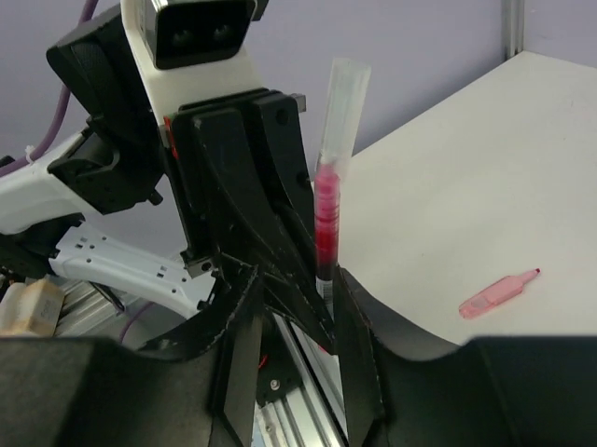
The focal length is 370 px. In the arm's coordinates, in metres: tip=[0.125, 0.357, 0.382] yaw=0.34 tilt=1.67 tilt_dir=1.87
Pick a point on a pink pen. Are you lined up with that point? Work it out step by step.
Pink pen: pixel (510, 286)
Spot straight below the gripper: below the picture
Error right in the picture ≈ 0.152 m
Error up in the picture ≈ 0.191 m
Picture right, in the arm's axes = (cos(yaw), sin(yaw)) = (cos(0.34), sin(0.34)) = (0.943, 0.333)
Picture up, in the arm's axes = (-sin(yaw), cos(yaw)) = (-0.333, 0.943)
Move = error right * picture right + error up * picture up = 0.152 * (0.943, 0.333) + 0.191 * (-0.333, 0.943) = (0.080, 0.231) m
New position = tip + move = (0.125, 0.357) + (0.080, 0.231) = (0.205, 0.588) m
Distance to move = sqrt(0.080^2 + 0.231^2) = 0.244 m
Lined up (within 0.02 m)? 0.244 >= 0.02, so no
